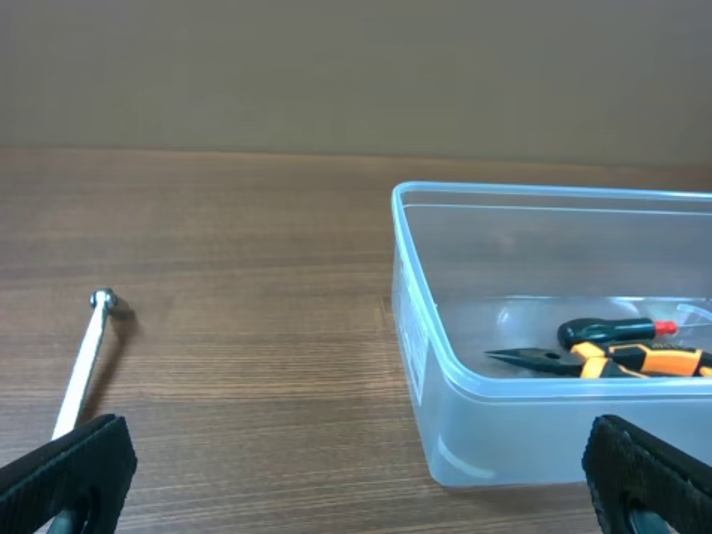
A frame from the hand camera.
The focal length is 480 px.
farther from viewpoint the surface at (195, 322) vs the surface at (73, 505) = surface at (195, 322)
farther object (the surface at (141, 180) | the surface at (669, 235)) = surface at (141, 180)
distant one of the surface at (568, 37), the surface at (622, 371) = surface at (568, 37)
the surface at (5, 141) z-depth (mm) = 564
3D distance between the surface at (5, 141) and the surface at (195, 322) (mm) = 410
